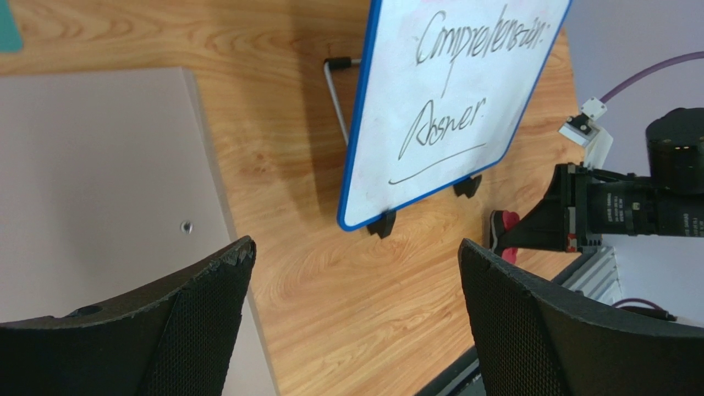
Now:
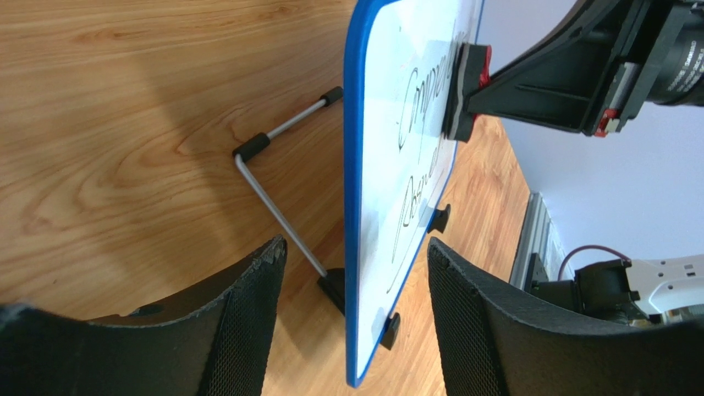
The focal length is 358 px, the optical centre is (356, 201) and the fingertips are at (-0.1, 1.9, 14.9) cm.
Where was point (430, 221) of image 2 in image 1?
[458, 181]
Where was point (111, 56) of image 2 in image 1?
out of view
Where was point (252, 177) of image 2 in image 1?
[331, 81]
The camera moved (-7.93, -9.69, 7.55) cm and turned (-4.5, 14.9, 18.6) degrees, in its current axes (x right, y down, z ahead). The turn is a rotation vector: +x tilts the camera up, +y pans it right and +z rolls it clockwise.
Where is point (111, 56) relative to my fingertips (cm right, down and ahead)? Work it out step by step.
In image 1: out of view, so can't triangulate
Estimated depth: about 18.6 cm
Right of the camera: about -12.9 cm
Down from the camera: about -7.6 cm
Offset = (right, down, depth) - fingertips = (-12.9, -7.6, 18.6) - (-0.1, 1.9, 14.9) = (-12.8, -9.5, 3.7) cm
If I closed now, would that point be between the fingertips? no
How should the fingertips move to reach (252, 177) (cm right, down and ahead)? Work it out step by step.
In image 1: (331, 81)
Lens distortion: small
Corrected for the turn = (331, 81) rotated by (4.5, -14.9, -18.6) degrees = (186, 71)
Parallax in y = 71 - 177 = -106 px
Pixels from centre = 71 - 201 = -130 px
Depth = (focal length * move down - pixels from centre * move ahead) / parallax = (358 * (-9.69) - (-130) * 7.55) / (-106) = (-3469.02 - (-981.5)) / (-106) = -2487.52 / (-106) = 23.5 cm
Right of the camera = (x - centre x) * depth / focal length = (252 - 356) * 23.5 / 358 = -6.8 cm
Down from the camera = (y - centre y) * depth / focal length = (177 - 201) * 23.5 / 358 = -1.6 cm
Offset = (right, down, depth) - fingertips = (-6.8, -1.6, 23.5) - (-0.1, 1.9, 14.9) = (-6.7, -3.5, 8.6) cm
If I closed now, would that point be between the fingertips? no
